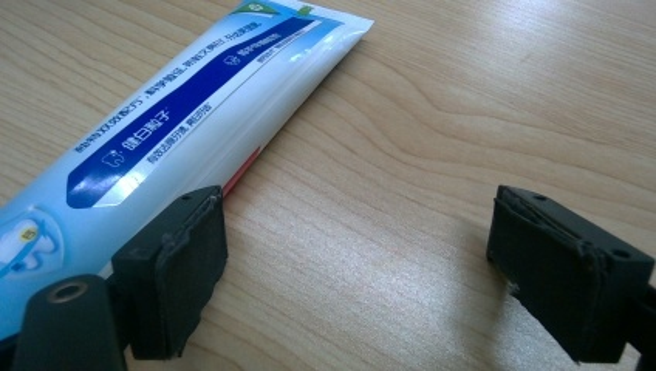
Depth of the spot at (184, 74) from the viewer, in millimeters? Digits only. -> 105
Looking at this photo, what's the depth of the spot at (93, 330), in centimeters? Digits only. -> 4.8
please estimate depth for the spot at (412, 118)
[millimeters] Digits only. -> 129
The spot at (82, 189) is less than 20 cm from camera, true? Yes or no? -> yes
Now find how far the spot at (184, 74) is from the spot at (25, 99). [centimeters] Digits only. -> 8.4
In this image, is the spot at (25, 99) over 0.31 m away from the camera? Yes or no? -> no
